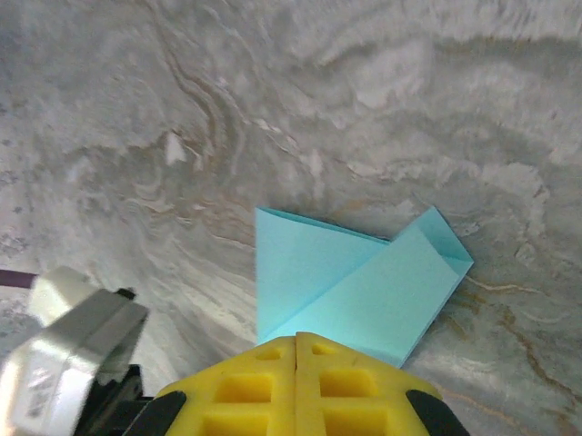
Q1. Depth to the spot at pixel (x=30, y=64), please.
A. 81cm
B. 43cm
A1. B. 43cm

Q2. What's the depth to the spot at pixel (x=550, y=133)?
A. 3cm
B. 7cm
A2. B. 7cm

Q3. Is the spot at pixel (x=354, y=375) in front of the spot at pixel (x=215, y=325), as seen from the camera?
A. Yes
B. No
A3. A. Yes

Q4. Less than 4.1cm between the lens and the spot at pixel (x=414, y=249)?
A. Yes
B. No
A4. B. No

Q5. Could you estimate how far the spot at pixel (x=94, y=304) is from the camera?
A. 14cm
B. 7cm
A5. A. 14cm

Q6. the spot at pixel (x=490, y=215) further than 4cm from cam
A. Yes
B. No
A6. A. Yes

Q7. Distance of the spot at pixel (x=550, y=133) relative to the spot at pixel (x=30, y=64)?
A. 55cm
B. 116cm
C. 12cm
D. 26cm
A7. A. 55cm

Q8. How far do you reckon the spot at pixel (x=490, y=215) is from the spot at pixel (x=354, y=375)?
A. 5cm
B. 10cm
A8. A. 5cm

